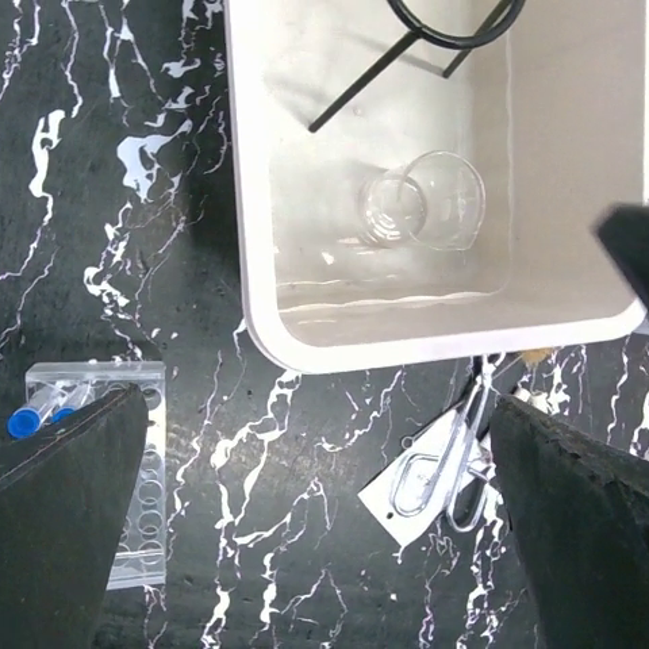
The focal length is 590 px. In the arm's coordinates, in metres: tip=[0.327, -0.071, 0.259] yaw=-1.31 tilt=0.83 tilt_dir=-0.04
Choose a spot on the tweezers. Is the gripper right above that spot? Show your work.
Tweezers: pixel (467, 433)
Going straight down, the gripper lands at: (204, 324)
Offset right in the image ≈ 0.195 m
Offset up in the image ≈ -0.088 m
Image right, in the arm's axes = (cos(yaw), sin(yaw)) = (cos(-1.31), sin(-1.31)) = (0.258, -0.966)
Image up, in the arm's axes = (-sin(yaw), cos(yaw)) = (0.966, 0.258)
Move = offset right × image right + offset up × image up = 0.195 × (0.258, -0.966) + (-0.088) × (0.966, 0.258) = (-0.035, -0.211) m
Target = tip + move = (0.327, -0.071) + (-0.035, -0.211) = (0.292, -0.282) m
Length of the move = √((-0.035)² + (-0.211)²) = 0.214 m
Lined up (within 0.02 m)? 0.214 ≥ 0.02, so no
